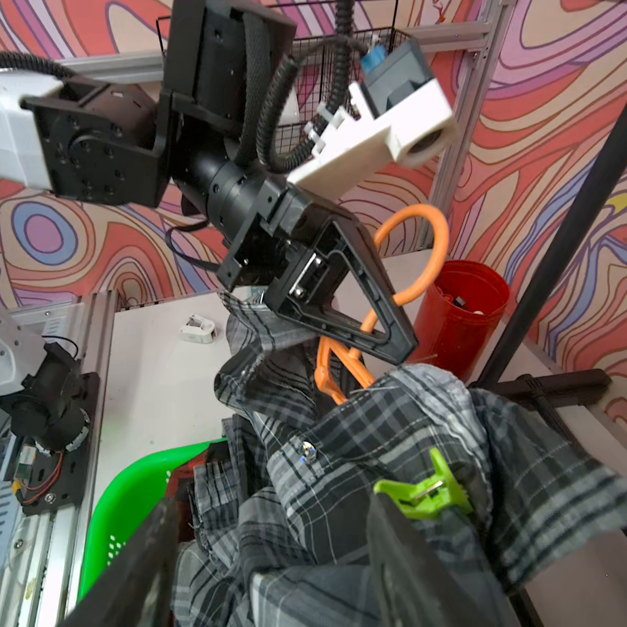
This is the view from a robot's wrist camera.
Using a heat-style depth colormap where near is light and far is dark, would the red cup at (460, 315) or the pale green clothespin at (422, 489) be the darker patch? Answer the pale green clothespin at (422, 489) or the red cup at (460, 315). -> the red cup
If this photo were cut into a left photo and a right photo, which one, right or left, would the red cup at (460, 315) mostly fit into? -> right
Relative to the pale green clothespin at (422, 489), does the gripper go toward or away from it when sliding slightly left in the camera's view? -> away from
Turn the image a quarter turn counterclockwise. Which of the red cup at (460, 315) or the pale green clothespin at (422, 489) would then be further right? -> the pale green clothespin
